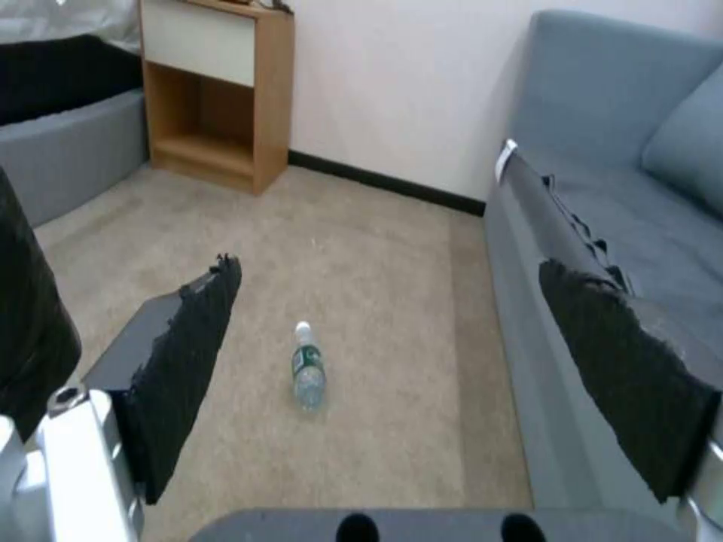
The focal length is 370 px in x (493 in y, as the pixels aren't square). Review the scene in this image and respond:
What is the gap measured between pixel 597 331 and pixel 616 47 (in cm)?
131.5

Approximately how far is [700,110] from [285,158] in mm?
1289

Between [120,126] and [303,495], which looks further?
[120,126]

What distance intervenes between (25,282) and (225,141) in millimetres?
1204

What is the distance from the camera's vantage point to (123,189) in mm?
1144

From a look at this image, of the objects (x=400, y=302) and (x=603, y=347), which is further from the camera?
(x=400, y=302)

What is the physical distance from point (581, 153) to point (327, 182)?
889 mm

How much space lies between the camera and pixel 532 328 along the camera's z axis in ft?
2.247

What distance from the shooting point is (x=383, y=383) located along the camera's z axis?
0.744 meters

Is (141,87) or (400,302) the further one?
(141,87)

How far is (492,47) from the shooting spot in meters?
1.278

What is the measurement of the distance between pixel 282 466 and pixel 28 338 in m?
0.368

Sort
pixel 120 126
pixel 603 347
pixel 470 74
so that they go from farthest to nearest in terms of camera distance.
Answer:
pixel 470 74 > pixel 120 126 > pixel 603 347

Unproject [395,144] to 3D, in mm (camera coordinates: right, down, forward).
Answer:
(129, -377, 1445)

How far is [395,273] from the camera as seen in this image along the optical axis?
1061 millimetres

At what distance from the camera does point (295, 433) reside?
0.623 metres

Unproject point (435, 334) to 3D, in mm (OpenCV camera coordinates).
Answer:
(176, 114, 887)

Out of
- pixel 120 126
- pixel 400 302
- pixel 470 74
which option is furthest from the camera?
pixel 470 74

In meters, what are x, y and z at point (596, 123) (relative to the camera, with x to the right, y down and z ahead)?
(0.729, -0.349, 1.139)

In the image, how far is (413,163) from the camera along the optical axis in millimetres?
1459

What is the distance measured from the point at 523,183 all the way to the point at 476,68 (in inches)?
23.09

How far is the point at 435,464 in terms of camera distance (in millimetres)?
627

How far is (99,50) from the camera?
106.7 centimetres
